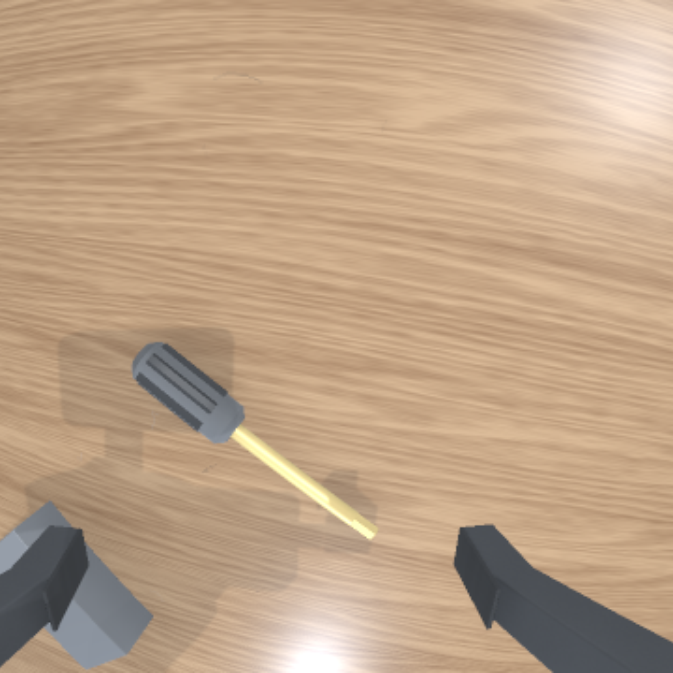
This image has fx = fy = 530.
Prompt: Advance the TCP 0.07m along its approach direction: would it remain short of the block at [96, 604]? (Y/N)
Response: Y

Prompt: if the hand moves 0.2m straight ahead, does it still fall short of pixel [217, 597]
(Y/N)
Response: N

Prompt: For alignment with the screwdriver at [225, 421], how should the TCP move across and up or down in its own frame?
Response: Correction is 0.015m to the left and 0.001m up.

